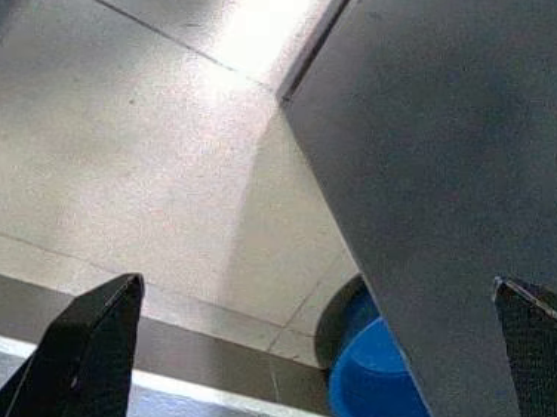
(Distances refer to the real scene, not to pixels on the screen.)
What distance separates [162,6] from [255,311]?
1.438 ft

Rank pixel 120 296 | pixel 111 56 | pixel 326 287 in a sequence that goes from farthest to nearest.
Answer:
pixel 326 287, pixel 111 56, pixel 120 296

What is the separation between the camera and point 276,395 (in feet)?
2.76

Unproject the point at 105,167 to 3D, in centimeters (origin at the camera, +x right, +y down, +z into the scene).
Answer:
(-20.0, -4.7, 69.3)

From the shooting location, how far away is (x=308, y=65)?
660 mm

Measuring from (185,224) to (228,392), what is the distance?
0.24 metres

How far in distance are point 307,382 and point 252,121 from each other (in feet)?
1.37

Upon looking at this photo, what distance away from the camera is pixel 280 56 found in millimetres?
656

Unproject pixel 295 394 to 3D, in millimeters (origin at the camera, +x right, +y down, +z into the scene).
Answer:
(24, 268, 862)

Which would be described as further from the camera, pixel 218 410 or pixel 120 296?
pixel 218 410

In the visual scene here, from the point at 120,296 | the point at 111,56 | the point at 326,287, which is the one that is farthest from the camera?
the point at 326,287

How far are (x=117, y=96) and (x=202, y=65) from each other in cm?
9.8

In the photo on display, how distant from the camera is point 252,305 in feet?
2.78

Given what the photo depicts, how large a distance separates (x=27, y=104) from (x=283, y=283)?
40.2cm

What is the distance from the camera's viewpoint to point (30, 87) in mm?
631

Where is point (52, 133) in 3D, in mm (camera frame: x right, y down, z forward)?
(-251, -83, 661)

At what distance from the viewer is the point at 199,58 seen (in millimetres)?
643

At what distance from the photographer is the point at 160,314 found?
2.712 ft

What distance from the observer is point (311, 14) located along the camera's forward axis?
24.97 inches

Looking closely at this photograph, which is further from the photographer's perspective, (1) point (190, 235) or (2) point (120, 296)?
(1) point (190, 235)

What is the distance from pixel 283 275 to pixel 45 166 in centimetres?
34.1

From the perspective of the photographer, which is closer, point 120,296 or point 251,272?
point 120,296

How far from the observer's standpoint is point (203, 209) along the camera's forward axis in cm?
74.6
